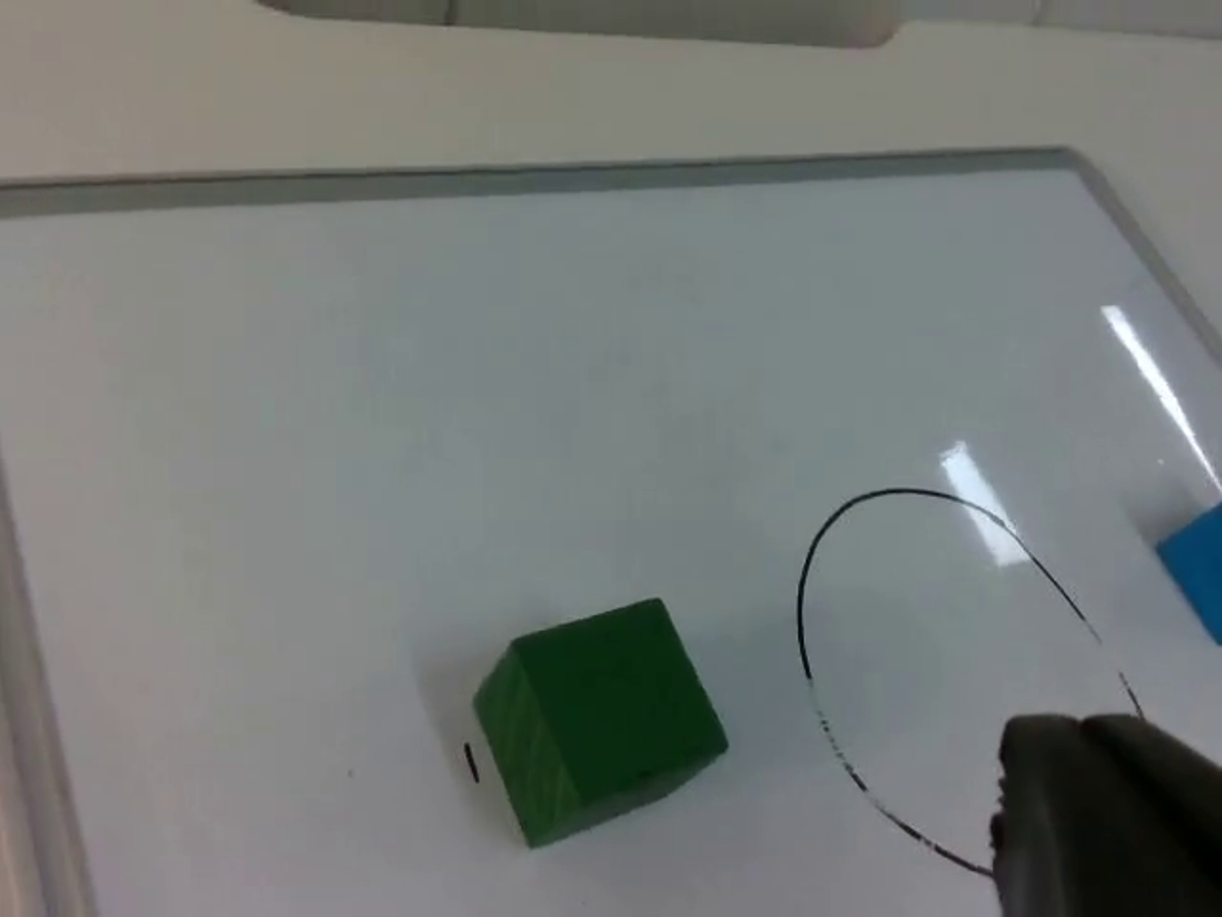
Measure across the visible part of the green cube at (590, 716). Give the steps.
Actual span ≈ 6.6 cm
Edges: (493, 758), (695, 673)
Apparent span = sqrt((695 - 493)^2 + (758 - 673)^2) = 219 px
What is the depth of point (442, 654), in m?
0.369
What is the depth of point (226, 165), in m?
0.454
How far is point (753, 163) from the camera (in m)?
0.564
